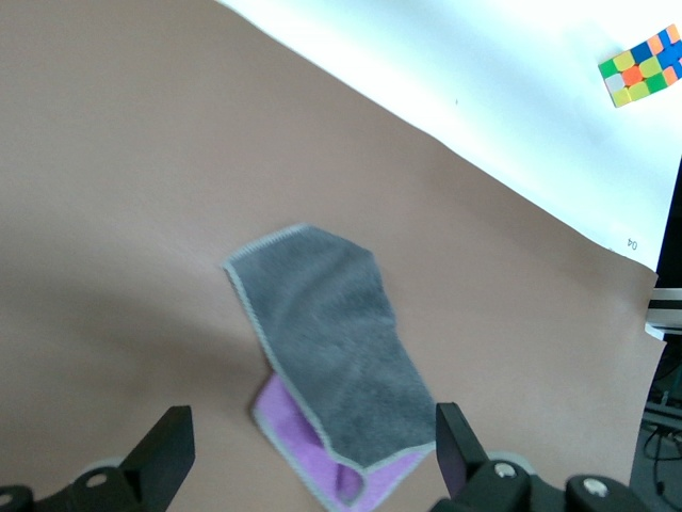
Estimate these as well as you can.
**depth of the spot at [213, 334]
Round it. Don't use digits.**
twenty-nine centimetres

**In this picture, how far from the camera is the spot at [496, 89]? Round it. Don't use digits.**
forty-three centimetres

**How far into the scene is the spot at [131, 344], counting from the camera? Round it. Don't use digits.**
twenty-seven centimetres

**Does the spot at [2, 363] lie beyond 48 centimetres of the camera?**
no

**Where along the depth axis is the spot at [47, 325], counting from the camera? Round it. Don't use digits.**
twenty-six centimetres

**How far is the spot at [561, 218] from where the picture was taken? Round it. Don't use digits.**
forty-four centimetres

**What distance is the spot at [514, 409] from the camera at? Round it. Don't use digits.**
thirty-eight centimetres

